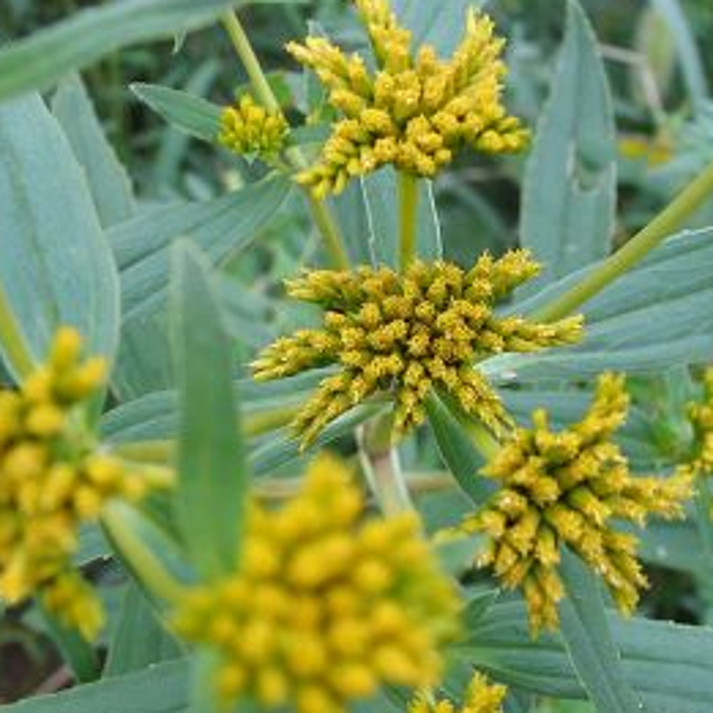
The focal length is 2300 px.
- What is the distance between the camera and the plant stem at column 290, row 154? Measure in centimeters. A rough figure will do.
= 22
